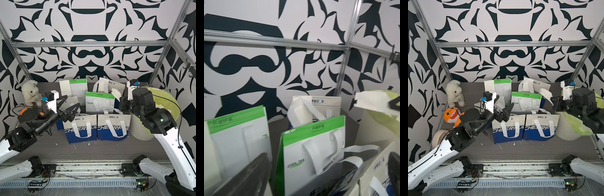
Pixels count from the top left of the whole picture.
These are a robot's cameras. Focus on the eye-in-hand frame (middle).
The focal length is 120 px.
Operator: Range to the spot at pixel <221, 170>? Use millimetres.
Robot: The depth is 345mm.
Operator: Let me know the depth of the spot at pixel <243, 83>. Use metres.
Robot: Looks like 0.60m.
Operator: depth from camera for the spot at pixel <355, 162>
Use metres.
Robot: Its depth is about 0.28m.
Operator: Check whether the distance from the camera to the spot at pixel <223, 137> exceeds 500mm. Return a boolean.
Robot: false
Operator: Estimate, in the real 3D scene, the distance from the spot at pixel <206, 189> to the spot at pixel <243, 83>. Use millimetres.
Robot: They're about 375mm apart.
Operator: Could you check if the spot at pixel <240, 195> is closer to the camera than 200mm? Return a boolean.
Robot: true
